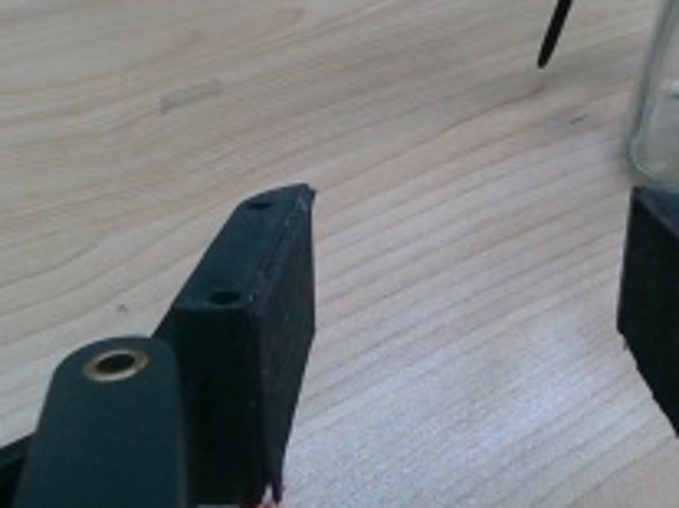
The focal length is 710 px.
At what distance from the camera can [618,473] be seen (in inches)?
5.73

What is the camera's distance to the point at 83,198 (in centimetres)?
20.7

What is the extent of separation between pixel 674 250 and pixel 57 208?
0.555ft

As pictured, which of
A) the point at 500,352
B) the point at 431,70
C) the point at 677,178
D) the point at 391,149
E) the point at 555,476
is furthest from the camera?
the point at 431,70

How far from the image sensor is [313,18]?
281mm

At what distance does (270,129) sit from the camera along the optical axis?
0.229m

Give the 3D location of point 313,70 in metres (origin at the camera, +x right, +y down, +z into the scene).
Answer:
(-0.009, -0.066, 0.253)

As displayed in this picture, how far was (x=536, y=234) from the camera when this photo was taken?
195 mm

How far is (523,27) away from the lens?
276 millimetres

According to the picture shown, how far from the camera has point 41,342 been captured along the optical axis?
17.2 cm

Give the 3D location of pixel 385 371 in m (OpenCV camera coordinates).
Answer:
(0.011, 0.027, 0.164)

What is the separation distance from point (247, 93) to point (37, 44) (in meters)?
0.086

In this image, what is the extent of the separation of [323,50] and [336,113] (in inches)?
1.61

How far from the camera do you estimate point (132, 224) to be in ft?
0.654

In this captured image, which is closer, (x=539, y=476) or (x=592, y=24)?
(x=539, y=476)

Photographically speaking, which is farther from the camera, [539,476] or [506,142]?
[506,142]

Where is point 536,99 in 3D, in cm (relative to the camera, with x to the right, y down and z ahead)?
(7.0, -5.4, 24.1)

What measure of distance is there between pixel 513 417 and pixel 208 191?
107 millimetres

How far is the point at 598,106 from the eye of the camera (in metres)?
0.238

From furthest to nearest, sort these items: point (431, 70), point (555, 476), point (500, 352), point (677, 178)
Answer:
point (431, 70) > point (677, 178) > point (500, 352) > point (555, 476)

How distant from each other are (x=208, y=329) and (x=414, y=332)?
10.4cm

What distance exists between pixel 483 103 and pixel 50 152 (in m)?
0.140

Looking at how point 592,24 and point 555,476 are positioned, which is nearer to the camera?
point 555,476
